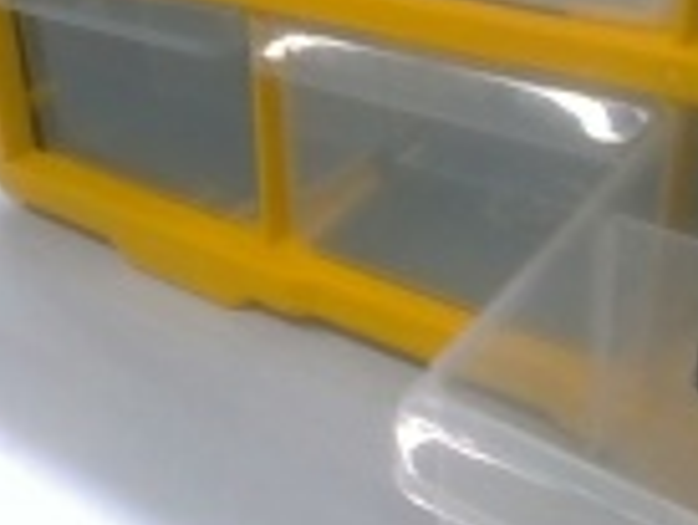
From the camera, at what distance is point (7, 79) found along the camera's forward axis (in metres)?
0.400

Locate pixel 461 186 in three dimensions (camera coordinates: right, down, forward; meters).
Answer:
(0.030, -0.022, 0.316)

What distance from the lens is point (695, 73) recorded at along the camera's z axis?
0.251 meters

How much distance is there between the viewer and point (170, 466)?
31.4 centimetres

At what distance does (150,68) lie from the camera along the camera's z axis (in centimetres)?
36.5

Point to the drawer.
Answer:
[598,461]

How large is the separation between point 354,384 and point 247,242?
5.9 centimetres

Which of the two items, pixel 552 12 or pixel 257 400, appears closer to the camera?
pixel 552 12

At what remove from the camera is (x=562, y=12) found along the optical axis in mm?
269

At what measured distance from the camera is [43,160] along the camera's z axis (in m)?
0.413

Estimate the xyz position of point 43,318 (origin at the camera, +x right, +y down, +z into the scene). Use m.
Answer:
(-0.104, 0.019, 0.369)

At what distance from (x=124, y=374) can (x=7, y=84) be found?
129 millimetres

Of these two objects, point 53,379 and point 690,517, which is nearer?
point 690,517

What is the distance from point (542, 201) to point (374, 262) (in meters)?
0.064

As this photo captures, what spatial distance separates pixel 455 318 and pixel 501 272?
2.0cm

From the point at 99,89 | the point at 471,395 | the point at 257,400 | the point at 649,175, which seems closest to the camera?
the point at 471,395

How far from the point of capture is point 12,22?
0.391 meters

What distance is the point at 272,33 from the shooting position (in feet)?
1.024
